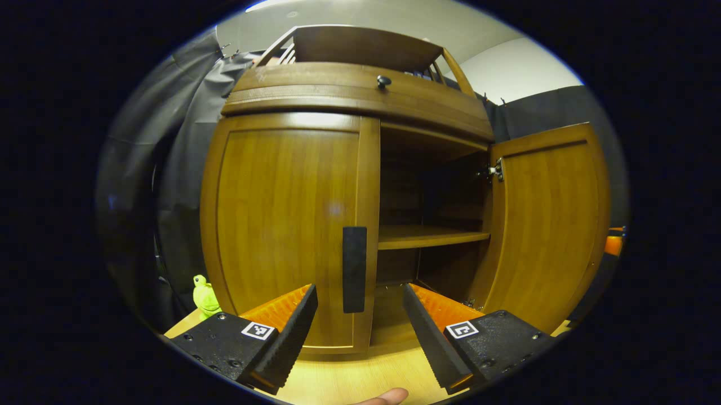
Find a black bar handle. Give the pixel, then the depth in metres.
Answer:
[354,269], 0.203 metres

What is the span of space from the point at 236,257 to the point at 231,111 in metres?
0.251

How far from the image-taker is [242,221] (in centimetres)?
20.5

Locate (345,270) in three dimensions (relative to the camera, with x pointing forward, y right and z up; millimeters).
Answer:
(203, -18, -90)

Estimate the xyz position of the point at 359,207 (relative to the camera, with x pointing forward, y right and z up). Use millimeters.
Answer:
(233, -2, -4)

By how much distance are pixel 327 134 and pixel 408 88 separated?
170mm

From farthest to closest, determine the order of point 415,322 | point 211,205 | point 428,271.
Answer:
point 428,271
point 211,205
point 415,322

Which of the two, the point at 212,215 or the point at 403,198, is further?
the point at 403,198

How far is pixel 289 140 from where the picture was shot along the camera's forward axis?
0.700ft

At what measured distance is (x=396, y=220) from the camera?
1.945 feet

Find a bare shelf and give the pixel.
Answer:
[428,236]

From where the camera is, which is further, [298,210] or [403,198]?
[403,198]

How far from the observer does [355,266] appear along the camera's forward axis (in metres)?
0.203

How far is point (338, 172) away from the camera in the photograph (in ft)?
0.752

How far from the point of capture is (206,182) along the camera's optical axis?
18.9cm

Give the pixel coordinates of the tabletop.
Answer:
[348,377]

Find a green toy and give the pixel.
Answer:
(203, 292)

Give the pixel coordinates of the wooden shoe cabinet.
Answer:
(348, 95)

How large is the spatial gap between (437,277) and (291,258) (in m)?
0.473

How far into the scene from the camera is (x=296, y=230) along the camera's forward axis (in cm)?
22.1

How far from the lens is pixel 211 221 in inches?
7.57

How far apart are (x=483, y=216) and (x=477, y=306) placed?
0.254 metres
